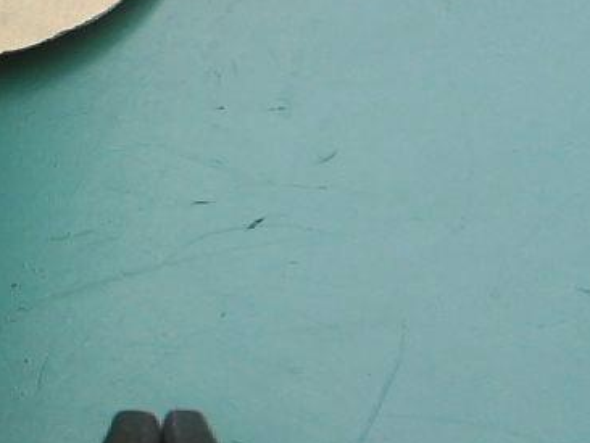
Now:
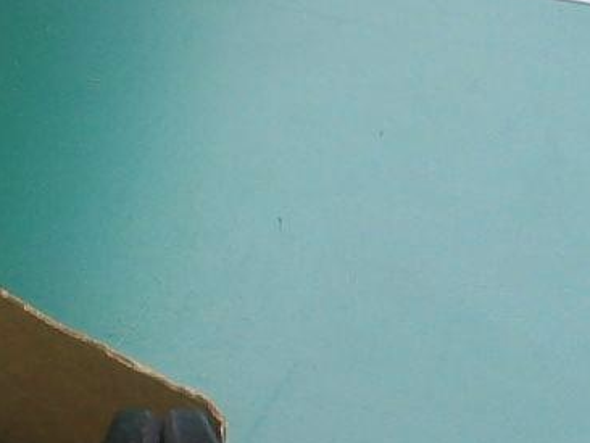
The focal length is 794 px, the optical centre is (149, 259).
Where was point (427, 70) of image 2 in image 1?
out of view
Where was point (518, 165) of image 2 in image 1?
out of view
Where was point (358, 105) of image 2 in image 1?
out of view
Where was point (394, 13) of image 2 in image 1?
out of view
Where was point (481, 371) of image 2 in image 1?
out of view
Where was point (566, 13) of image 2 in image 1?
out of view
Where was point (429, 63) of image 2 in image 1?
out of view
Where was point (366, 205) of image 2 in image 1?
out of view
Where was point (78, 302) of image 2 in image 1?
out of view
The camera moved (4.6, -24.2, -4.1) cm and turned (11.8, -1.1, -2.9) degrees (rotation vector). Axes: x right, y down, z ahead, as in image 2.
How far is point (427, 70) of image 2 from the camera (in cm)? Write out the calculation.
In image 1: out of view, so can't triangulate
Estimated depth ≈ 50.0 cm
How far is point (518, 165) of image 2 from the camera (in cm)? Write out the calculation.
In image 1: out of view, so can't triangulate
Estimated depth ≈ 46.7 cm
